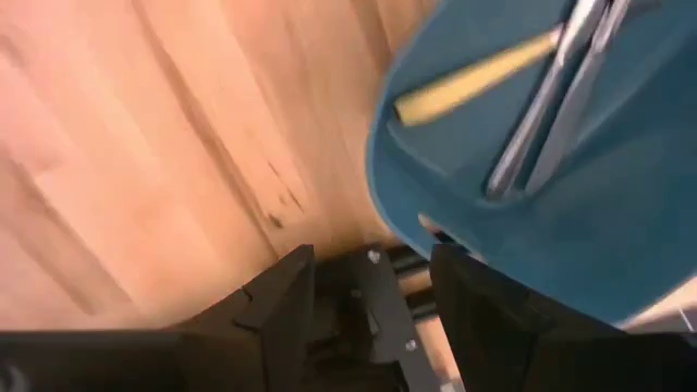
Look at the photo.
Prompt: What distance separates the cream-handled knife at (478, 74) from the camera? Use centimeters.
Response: 24.4 centimeters.

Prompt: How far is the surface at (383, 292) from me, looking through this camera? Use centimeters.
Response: 29.2 centimeters.

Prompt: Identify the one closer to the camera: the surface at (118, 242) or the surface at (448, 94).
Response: The surface at (448, 94).

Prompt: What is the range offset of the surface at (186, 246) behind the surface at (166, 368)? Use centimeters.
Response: 25.3 centimeters.

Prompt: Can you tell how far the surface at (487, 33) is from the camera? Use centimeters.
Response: 23.6 centimeters.

